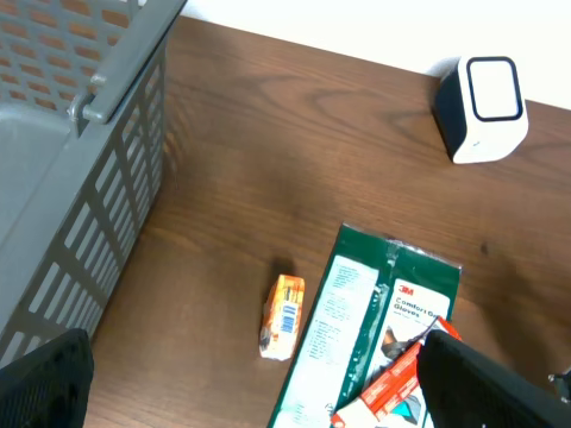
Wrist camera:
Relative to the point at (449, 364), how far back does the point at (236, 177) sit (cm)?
38.6 cm
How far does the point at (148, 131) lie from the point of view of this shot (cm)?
28.0 cm
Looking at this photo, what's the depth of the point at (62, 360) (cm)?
8.0 cm
